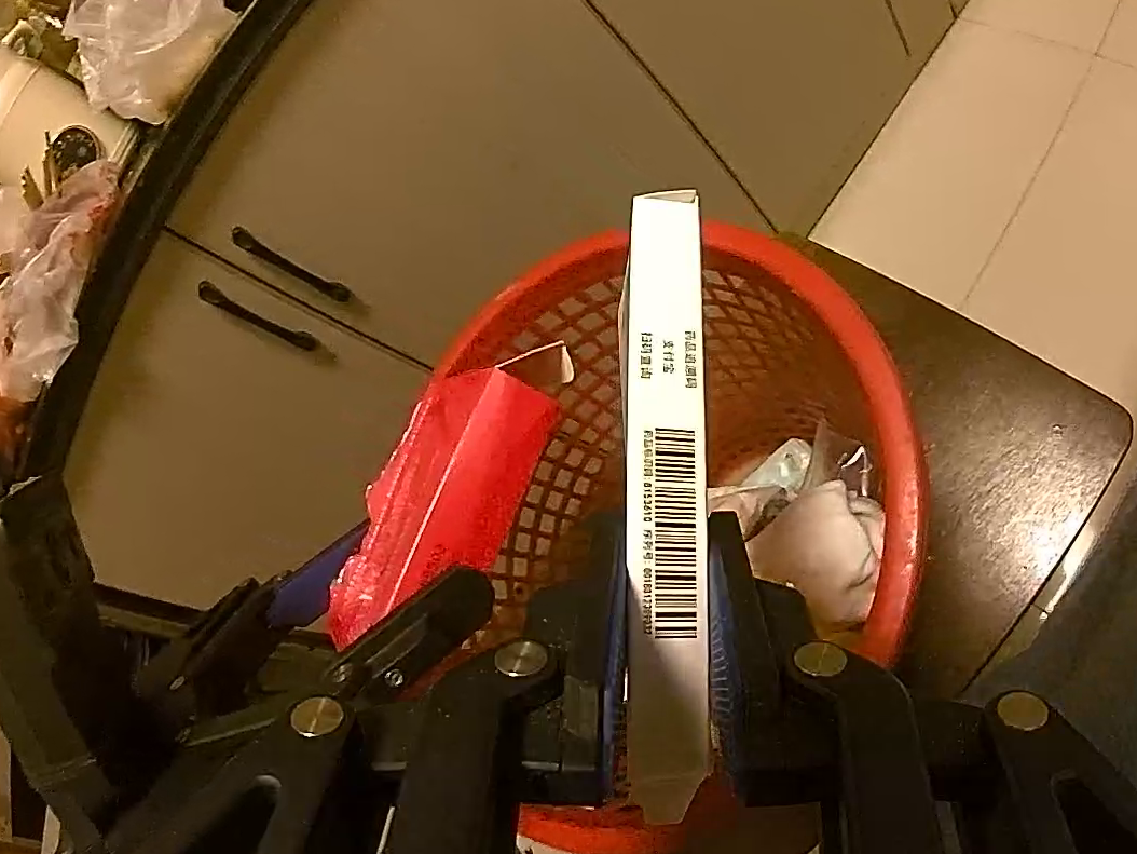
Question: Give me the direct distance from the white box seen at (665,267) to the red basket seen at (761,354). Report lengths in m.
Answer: It comes to 0.149 m.

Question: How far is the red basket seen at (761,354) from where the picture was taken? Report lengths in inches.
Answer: The camera is 10.5 in from the red basket seen at (761,354).

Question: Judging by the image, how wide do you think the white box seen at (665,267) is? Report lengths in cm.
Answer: Probably around 1.3 cm.

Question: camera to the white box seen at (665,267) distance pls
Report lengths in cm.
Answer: Roughly 12.5 cm from the viewpoint.

